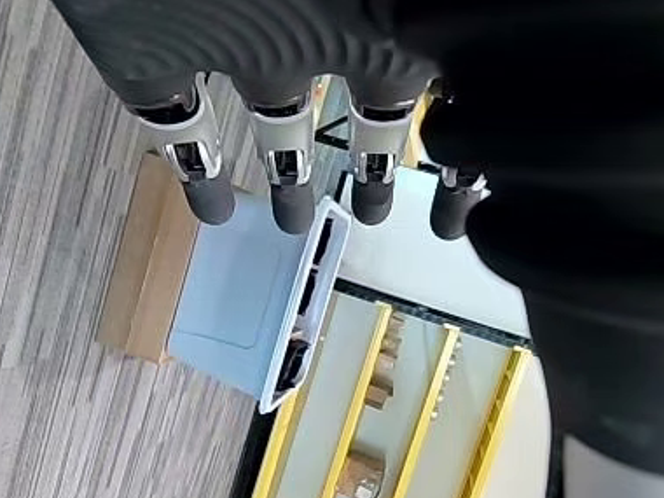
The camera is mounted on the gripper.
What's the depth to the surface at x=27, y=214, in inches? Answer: Close to 31.0 in.
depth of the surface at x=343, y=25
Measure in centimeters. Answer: It's roughly 7.9 cm from the lens.
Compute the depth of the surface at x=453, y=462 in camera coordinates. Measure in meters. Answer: It's 2.165 m away.
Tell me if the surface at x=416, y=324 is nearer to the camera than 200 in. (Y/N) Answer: Y
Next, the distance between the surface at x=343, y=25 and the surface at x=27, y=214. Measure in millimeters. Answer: approx 831 mm
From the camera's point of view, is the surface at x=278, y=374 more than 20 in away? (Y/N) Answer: Y
